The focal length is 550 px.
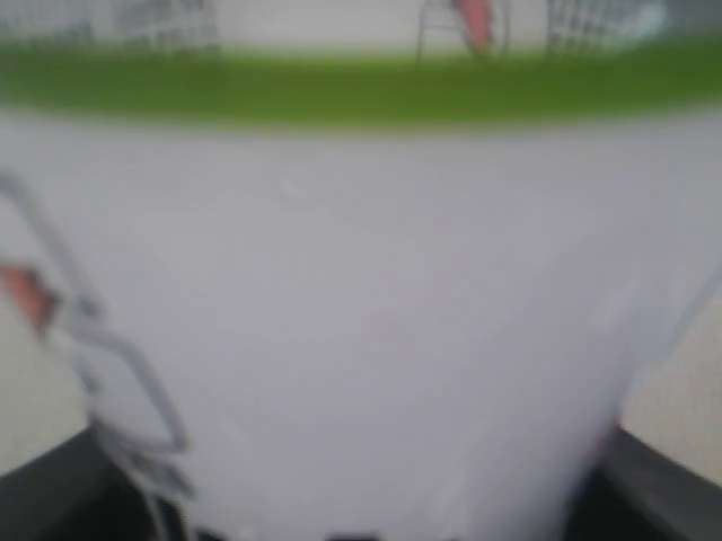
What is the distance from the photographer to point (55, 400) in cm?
18.6

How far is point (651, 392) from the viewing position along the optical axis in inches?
5.82

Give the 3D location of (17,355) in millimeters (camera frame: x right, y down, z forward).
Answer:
(-125, 40, 205)

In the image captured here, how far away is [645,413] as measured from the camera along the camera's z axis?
144 mm

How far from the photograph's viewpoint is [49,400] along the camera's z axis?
0.19 m

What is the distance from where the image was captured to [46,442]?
0.573ft

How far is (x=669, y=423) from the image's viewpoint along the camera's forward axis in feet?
0.46

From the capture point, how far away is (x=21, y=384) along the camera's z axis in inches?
7.65

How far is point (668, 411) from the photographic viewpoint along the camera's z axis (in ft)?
0.47

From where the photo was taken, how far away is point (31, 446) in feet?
0.57
